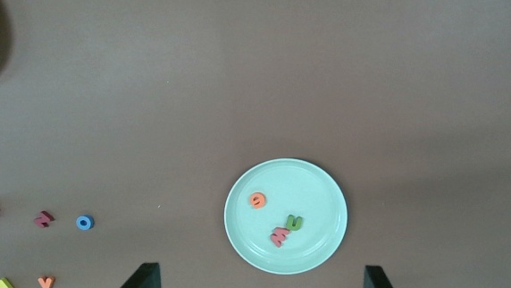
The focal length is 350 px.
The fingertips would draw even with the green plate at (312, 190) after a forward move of 39.7 cm.
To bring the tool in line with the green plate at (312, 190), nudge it right.
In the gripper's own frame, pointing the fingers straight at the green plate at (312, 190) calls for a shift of 5.4 cm to the right and 5.8 cm down.
